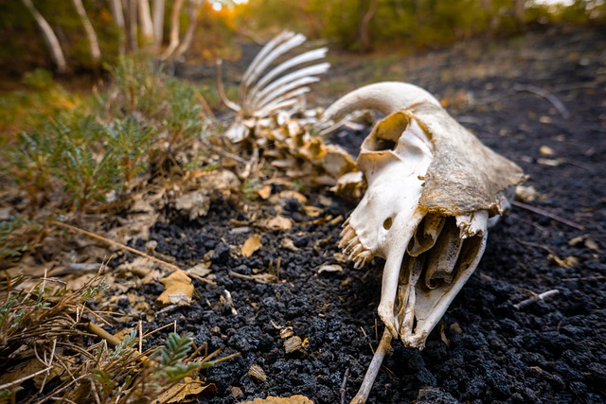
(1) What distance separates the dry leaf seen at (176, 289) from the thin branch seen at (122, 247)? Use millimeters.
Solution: ~88 mm
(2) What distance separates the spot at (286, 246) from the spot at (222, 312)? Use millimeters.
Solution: ~104 mm
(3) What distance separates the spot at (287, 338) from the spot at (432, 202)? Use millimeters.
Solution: ~153 mm
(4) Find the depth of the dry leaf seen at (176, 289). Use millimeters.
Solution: ~343 mm
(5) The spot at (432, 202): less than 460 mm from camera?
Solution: yes
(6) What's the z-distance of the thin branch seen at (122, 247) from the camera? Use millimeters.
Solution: ~387 mm
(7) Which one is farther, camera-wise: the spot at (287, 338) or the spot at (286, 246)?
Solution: the spot at (286, 246)
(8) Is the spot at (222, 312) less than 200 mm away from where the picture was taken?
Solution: no
